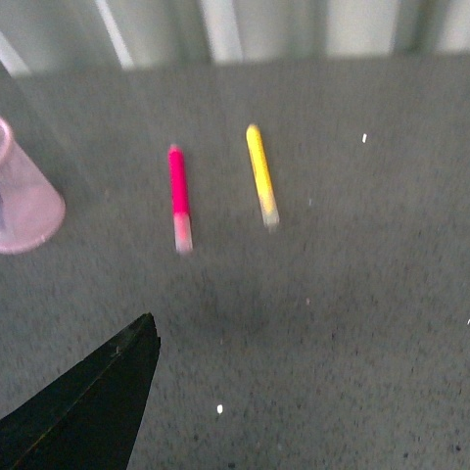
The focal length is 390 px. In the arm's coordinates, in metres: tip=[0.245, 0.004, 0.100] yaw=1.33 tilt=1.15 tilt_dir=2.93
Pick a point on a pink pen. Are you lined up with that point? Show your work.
Pink pen: pixel (176, 159)
Spot straight below the gripper: (309, 449)
Error right in the picture ≈ -0.133 m
Error up in the picture ≈ 0.277 m
Picture right, in the arm's axes = (cos(yaw), sin(yaw)) = (cos(1.33), sin(1.33)) = (0.238, 0.971)
Picture up, in the arm's axes = (-sin(yaw), cos(yaw)) = (-0.971, 0.238)
Move = error right * picture right + error up * picture up = -0.133 * (0.238, 0.971) + 0.277 * (-0.971, 0.238) = (-0.301, -0.063) m
Target = tip + move = (0.245, 0.004) + (-0.301, -0.063) = (-0.056, -0.059) m
Length of the move = sqrt((-0.301)^2 + (-0.063)^2) = 0.308 m
Lined up (within 0.02 m)? 0.308 >= 0.02, so no
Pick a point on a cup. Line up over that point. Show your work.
Cup: pixel (14, 208)
Spot straight below the gripper: (309, 449)
Error right in the picture ≈ -0.252 m
Error up in the picture ≈ 0.180 m
Picture right, in the arm's axes = (cos(yaw), sin(yaw)) = (cos(1.33), sin(1.33)) = (0.238, 0.971)
Picture up, in the arm's axes = (-sin(yaw), cos(yaw)) = (-0.971, 0.238)
Move = error right * picture right + error up * picture up = -0.252 * (0.238, 0.971) + 0.180 * (-0.971, 0.238) = (-0.235, -0.202) m
Target = tip + move = (0.245, 0.004) + (-0.235, -0.202) = (0.010, -0.198) m
Length of the move = sqrt((-0.235)^2 + (-0.202)^2) = 0.310 m
Lined up before the move (within 0.02 m)? 0.310 >= 0.02, so no
